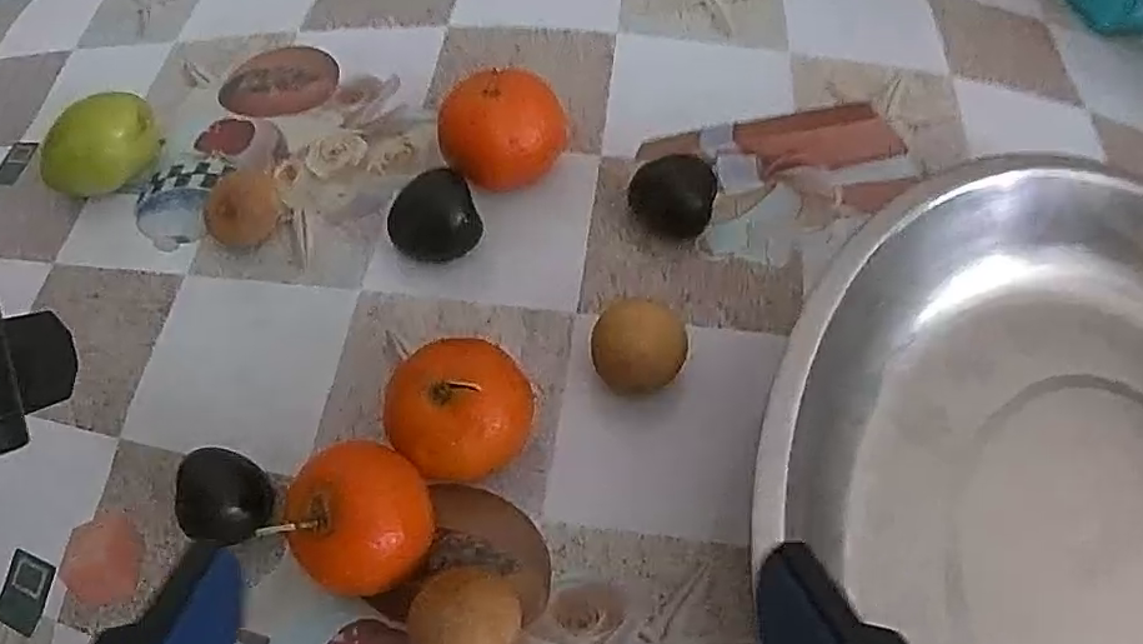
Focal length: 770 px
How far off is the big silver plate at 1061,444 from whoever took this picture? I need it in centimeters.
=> About 18.0 centimeters.
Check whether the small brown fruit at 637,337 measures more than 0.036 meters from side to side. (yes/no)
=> No.
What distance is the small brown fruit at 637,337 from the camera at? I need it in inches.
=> About 7.6 inches.
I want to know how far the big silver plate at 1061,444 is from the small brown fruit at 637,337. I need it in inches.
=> About 5.3 inches.
